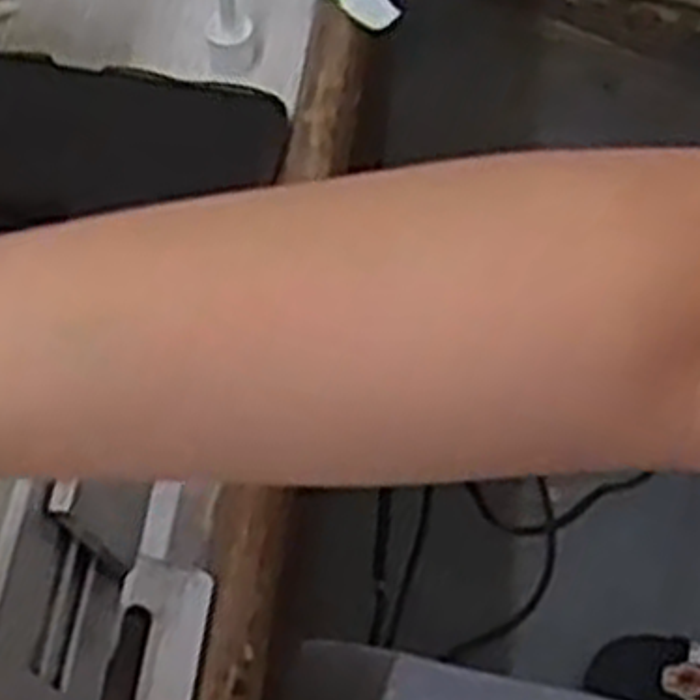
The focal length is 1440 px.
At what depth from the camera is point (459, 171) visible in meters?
0.310

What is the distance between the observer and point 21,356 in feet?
0.825

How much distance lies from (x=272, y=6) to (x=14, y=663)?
34.6cm

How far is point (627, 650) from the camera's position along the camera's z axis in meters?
1.214

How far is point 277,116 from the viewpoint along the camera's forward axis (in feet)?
1.881

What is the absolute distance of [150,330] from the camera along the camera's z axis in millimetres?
262

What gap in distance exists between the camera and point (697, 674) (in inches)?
45.87

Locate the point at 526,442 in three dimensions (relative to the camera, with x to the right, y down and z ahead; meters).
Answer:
(0.037, 0.019, 0.314)

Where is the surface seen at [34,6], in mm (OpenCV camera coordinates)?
(-137, -150, 609)

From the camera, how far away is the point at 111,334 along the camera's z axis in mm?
258

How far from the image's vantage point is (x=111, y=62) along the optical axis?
1.906ft

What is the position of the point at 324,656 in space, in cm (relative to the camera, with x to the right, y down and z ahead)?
(-1.3, 14.1, 68.4)

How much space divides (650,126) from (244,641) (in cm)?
145.4

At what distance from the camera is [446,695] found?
665 mm
